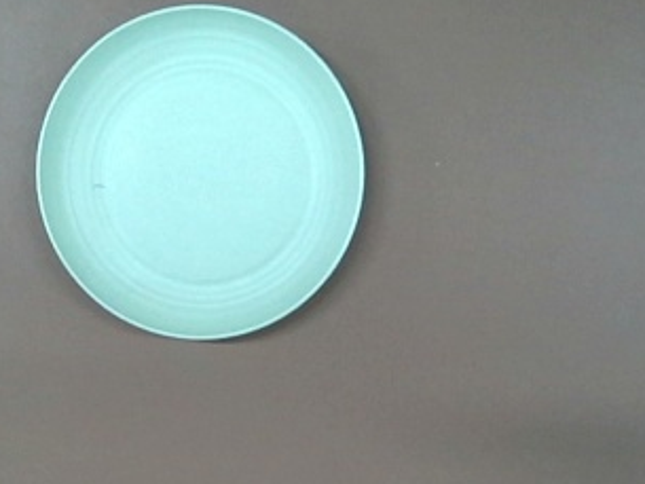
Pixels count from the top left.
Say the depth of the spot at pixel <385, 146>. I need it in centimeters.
58.9 cm
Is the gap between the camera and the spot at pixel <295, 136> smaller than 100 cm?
yes
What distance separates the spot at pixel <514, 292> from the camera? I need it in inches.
23.4 in
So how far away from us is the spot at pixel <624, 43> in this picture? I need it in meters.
0.588 m
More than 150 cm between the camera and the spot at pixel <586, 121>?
no
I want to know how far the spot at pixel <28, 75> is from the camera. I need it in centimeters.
58.3 cm
